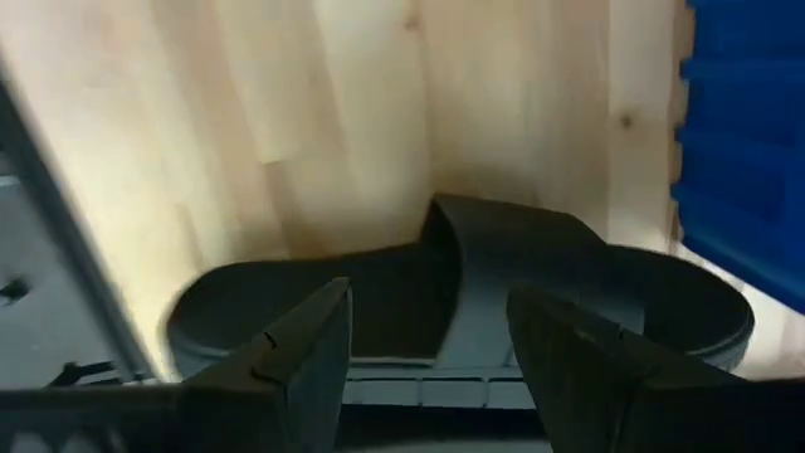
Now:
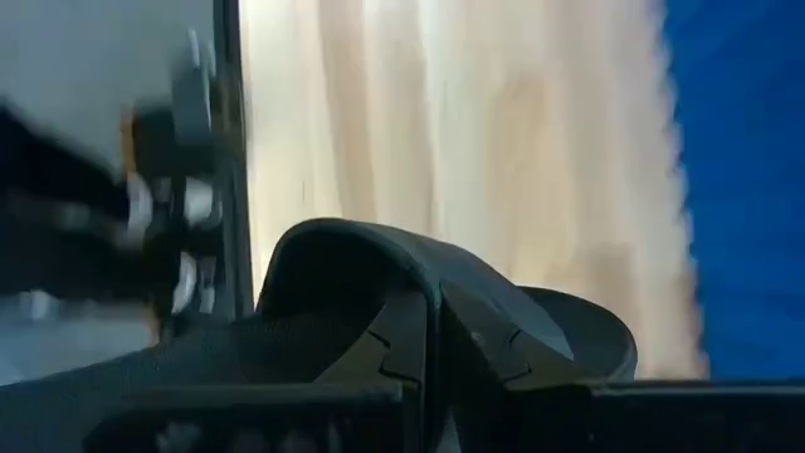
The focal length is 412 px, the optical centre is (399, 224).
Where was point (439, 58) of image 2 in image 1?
out of view
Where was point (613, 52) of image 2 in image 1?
out of view
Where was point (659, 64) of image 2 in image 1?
out of view
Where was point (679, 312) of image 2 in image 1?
[664, 38]
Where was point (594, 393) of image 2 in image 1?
on the gripper
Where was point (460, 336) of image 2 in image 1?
on the gripper
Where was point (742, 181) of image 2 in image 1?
out of view
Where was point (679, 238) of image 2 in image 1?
out of view
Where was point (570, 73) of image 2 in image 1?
out of view
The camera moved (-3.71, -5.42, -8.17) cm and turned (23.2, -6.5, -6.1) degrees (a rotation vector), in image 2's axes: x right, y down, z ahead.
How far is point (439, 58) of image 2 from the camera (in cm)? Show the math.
In image 1: out of view, so can't triangulate
Depth ≈ 30.1 cm
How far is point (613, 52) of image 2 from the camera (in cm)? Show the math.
In image 1: out of view, so can't triangulate
Depth ≈ 29.2 cm
